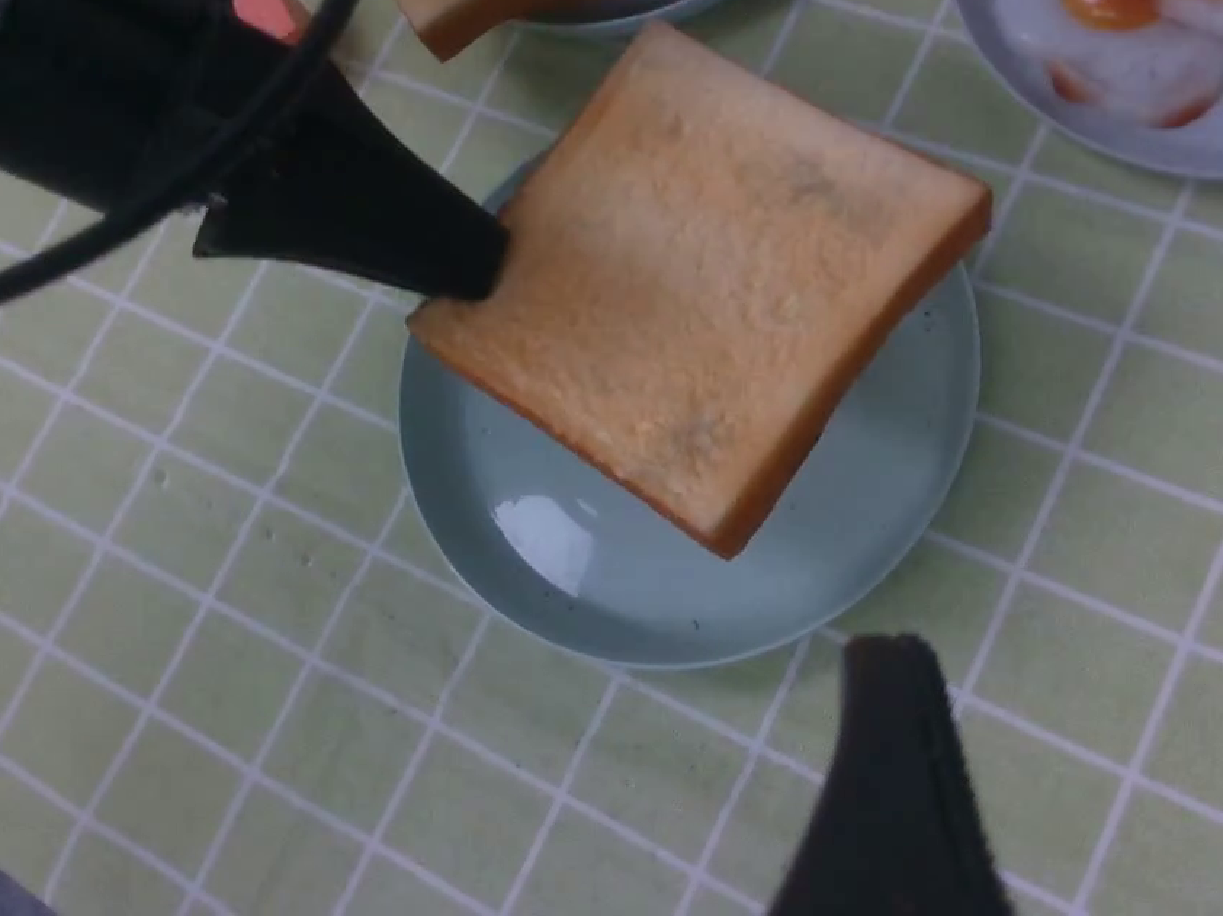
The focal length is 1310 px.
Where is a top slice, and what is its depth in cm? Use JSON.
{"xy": [735, 231], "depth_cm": 35.0}
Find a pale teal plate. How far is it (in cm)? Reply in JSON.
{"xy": [567, 555], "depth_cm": 41.8}
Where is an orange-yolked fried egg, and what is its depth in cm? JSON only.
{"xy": [1135, 64], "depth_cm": 41.1}
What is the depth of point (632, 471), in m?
0.342
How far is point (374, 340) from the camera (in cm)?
46.2
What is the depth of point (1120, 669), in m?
0.368
